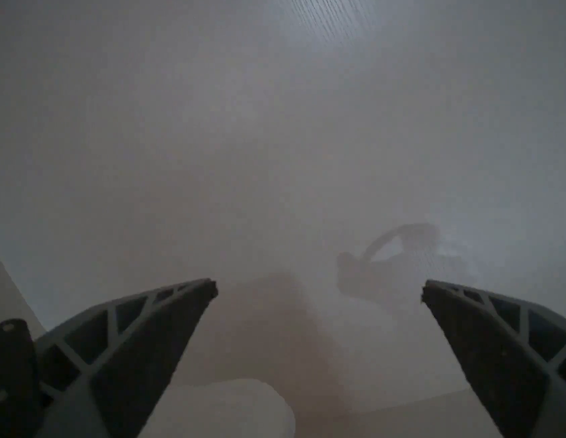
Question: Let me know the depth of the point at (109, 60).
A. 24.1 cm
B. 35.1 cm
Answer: B

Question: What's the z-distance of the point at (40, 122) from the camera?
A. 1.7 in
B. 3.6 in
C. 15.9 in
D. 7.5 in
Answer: C

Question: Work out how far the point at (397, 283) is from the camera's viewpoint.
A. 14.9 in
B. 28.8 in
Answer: A

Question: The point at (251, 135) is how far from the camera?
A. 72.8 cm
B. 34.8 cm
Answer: B

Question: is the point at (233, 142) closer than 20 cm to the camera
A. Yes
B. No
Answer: B

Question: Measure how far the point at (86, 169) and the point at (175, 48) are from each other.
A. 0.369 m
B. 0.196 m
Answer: B

